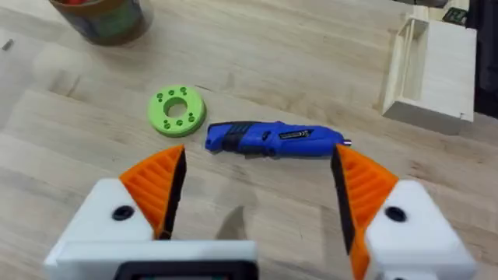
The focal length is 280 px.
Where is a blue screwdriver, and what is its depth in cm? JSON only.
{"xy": [271, 140], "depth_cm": 41.0}
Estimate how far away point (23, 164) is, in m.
0.436
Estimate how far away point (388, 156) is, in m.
0.447
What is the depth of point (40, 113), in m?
0.470
